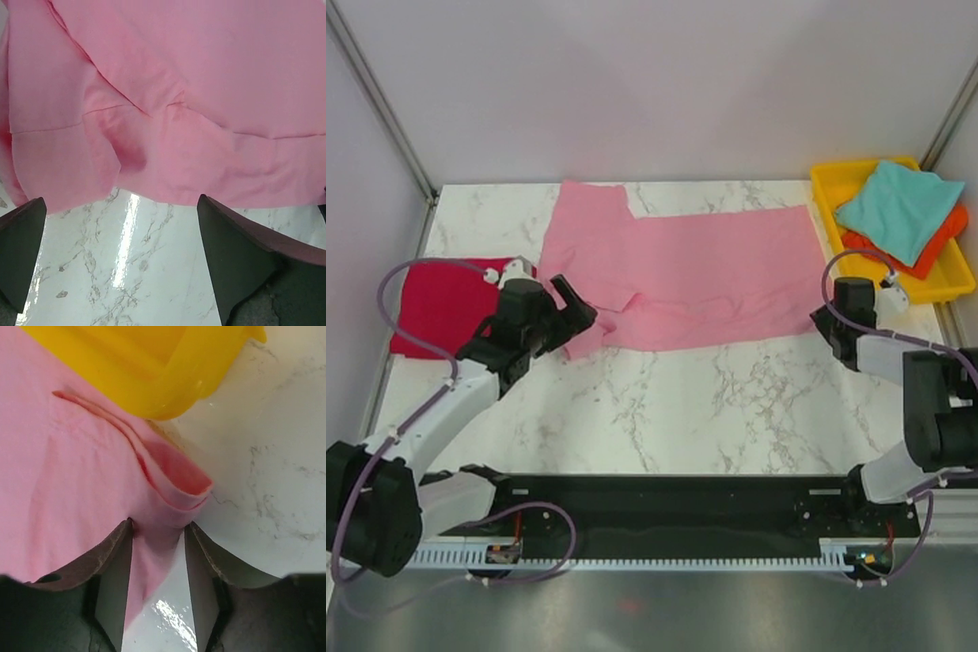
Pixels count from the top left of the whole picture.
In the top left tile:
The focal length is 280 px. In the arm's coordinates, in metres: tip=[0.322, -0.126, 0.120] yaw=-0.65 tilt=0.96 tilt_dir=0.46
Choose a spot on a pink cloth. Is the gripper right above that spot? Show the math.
Pink cloth: pixel (175, 70)
Going straight down, the gripper lands at: (67, 189)
Gap right in the image ≈ 0.134 m
Gap up in the image ≈ 0.118 m
Image right, in the arm's axes = (cos(yaw), sin(yaw)) = (cos(-0.65), sin(-0.65)) = (0.796, -0.605)
Image up, in the arm's axes = (-sin(yaw), cos(yaw)) = (0.605, 0.796)
Move = gap right × image right + gap up × image up = 0.134 × (0.796, -0.605) + 0.118 × (0.605, 0.796) = (0.178, 0.013) m
Target = tip + move = (0.322, -0.126) + (0.178, 0.013) = (0.500, -0.113) m
Distance to move = √(0.178² + 0.013²) = 0.178 m
Lined up (within 0.02 m)? 0.178 ≥ 0.02, so no
